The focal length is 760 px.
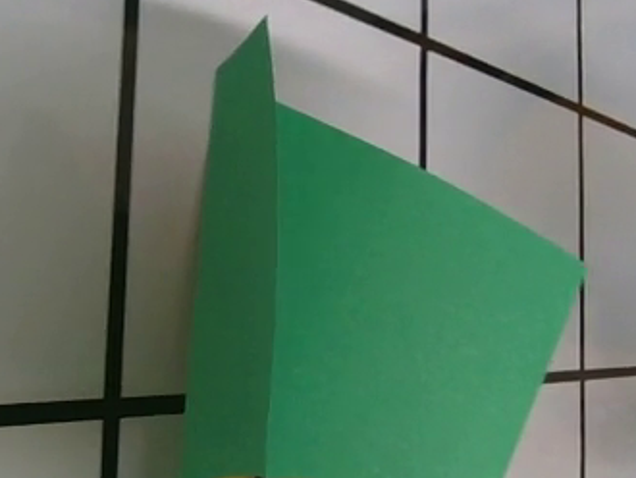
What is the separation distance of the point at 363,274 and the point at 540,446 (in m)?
0.164

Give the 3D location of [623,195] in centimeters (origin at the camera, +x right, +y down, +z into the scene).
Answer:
(12.5, -1.8, 32.4)

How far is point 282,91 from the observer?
18.4 centimetres

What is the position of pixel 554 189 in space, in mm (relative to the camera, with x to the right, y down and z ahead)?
(84, -18, 281)

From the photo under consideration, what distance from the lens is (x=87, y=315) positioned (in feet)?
0.468

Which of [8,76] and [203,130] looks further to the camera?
[203,130]

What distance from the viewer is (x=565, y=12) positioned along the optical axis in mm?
294

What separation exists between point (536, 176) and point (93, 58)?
6.85 inches

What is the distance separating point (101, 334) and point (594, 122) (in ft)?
0.755

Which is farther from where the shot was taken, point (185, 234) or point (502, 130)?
point (502, 130)

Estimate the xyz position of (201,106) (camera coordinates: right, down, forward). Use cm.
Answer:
(-2.6, -2.9, 16.5)

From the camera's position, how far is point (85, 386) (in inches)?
5.58

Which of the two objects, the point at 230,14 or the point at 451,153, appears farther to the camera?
the point at 451,153

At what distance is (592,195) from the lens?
0.993 feet

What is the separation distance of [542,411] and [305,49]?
153 mm

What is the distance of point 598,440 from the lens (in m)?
0.296

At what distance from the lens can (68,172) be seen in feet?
0.463

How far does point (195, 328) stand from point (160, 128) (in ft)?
0.139

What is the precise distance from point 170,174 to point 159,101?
0.015 m

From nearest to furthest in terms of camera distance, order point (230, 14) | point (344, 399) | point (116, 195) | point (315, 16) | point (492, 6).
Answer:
point (344, 399)
point (116, 195)
point (230, 14)
point (315, 16)
point (492, 6)

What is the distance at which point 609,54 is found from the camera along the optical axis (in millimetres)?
321

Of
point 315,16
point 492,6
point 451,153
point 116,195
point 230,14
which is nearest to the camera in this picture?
point 116,195

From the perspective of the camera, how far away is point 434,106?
229 mm
